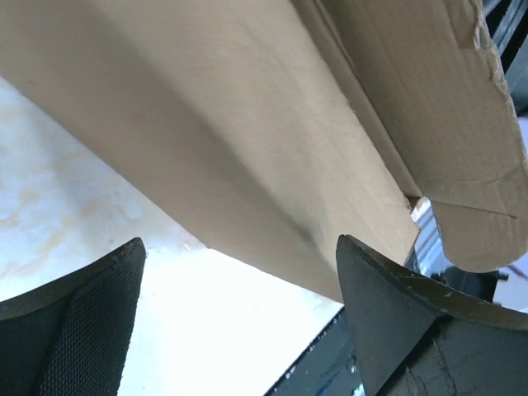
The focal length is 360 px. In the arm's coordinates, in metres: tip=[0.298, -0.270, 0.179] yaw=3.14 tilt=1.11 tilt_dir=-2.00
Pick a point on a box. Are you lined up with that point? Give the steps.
Box: pixel (194, 87)
Spot straight below the gripper: (105, 236)
Error right in the picture ≈ -0.029 m (measured parallel to the ground, though from here the point appears right of the landing spot)
Error up in the picture ≈ 0.058 m
Picture right, in the arm's axes = (cos(yaw), sin(yaw)) = (cos(3.14), sin(3.14)) = (-1.000, 0.002)
Picture up, in the arm's axes = (-sin(yaw), cos(yaw)) = (-0.002, -1.000)
Move = error right × picture right + error up × picture up = -0.029 × (-1.000, 0.002) + 0.058 × (-0.002, -1.000) = (0.029, -0.058) m
Goal = tip + move = (0.298, -0.270) + (0.029, -0.058) = (0.327, -0.328) m
Length of the move = √(0.029² + (-0.058)²) = 0.065 m
Lined up (within 0.02 m)? 0.065 ≥ 0.02, so no
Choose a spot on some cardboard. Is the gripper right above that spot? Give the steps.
Cardboard: pixel (407, 49)
Spot straight below the gripper: (105, 236)
Error right in the picture ≈ 0.035 m
Error up in the picture ≈ 0.074 m
Picture right, in the arm's axes = (cos(yaw), sin(yaw)) = (cos(3.14), sin(3.14)) = (-1.000, 0.002)
Picture up, in the arm's axes = (-sin(yaw), cos(yaw)) = (-0.002, -1.000)
Move = error right × picture right + error up × picture up = 0.035 × (-1.000, 0.002) + 0.074 × (-0.002, -1.000) = (-0.035, -0.074) m
Goal = tip + move = (0.298, -0.270) + (-0.035, -0.074) = (0.263, -0.344) m
Length of the move = √((-0.035)² + (-0.074)²) = 0.082 m
Lined up (within 0.02 m)? 0.082 ≥ 0.02, so no
